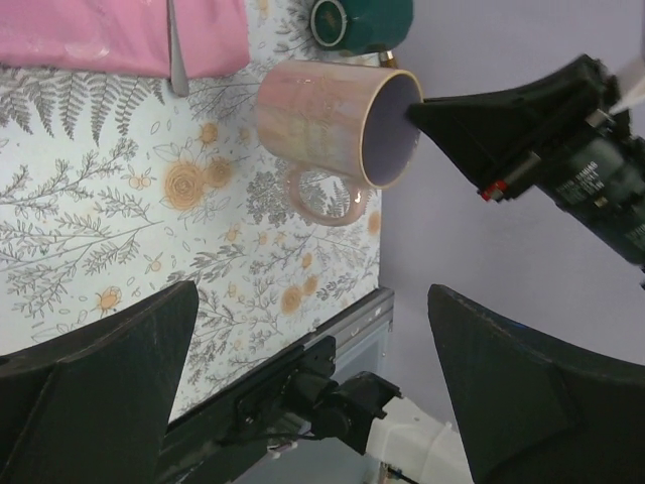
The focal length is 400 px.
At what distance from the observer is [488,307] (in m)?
0.641

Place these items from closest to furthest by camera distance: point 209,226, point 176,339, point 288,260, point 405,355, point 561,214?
point 176,339, point 209,226, point 288,260, point 561,214, point 405,355

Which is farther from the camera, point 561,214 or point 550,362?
point 561,214

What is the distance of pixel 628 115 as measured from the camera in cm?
25.3

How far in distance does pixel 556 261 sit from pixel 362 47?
40.1cm

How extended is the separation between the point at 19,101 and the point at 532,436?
324 millimetres

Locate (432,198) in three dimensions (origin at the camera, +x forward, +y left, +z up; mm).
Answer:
(650, -195, 78)

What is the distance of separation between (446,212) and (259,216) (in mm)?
340

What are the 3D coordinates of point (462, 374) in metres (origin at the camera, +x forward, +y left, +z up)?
(0.116, -0.044, -0.038)

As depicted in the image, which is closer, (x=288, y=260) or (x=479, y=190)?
(x=479, y=190)

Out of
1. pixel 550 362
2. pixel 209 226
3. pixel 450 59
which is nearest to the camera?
pixel 550 362

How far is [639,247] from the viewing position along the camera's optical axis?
0.272 meters

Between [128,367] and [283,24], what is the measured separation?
1.376 feet

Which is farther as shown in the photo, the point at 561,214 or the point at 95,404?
the point at 561,214

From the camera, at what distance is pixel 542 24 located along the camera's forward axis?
0.504m

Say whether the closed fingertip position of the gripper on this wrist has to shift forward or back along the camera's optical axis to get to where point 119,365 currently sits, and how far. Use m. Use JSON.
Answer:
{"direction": "back", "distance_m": 0.056}

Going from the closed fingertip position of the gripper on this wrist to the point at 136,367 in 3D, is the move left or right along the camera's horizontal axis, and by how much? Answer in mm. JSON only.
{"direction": "left", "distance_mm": 45}

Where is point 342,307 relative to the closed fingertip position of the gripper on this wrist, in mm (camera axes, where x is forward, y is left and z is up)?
(479, -45, -79)

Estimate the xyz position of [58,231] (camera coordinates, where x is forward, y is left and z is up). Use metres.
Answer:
(0.288, 0.188, 0.010)

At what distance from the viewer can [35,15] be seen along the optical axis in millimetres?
242

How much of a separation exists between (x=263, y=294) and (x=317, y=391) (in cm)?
14.5

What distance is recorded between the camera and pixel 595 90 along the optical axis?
0.234 m

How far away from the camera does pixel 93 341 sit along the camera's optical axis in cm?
9.0

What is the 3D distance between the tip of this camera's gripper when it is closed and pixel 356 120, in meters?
0.154

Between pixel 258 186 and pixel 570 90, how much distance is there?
11.66 inches

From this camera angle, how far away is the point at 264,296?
1.572ft

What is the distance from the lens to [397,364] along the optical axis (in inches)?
31.01
